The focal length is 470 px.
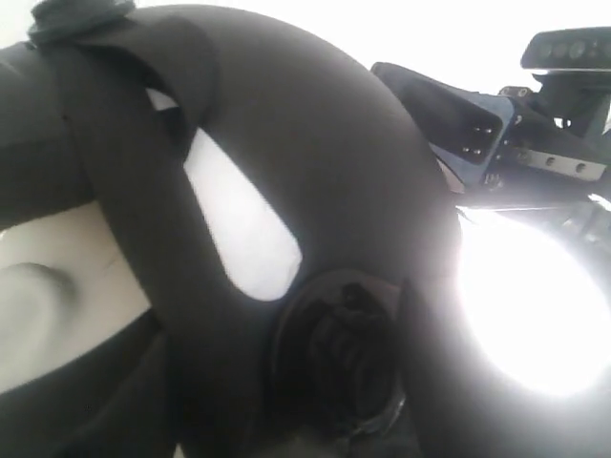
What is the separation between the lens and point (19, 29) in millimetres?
470
